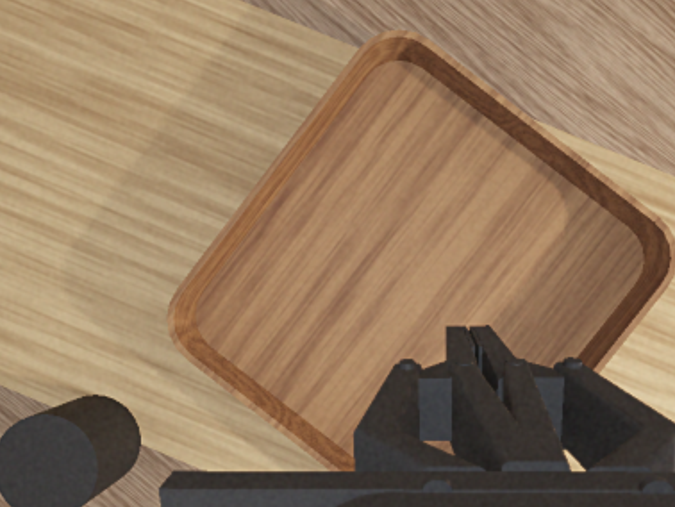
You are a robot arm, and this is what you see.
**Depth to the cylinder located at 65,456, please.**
25.6 centimeters

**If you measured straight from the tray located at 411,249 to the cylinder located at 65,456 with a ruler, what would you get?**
21.7 centimeters

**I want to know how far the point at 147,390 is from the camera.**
29.5 centimeters

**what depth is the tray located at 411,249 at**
27.5 centimeters

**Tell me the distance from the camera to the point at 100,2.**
31.2 centimeters

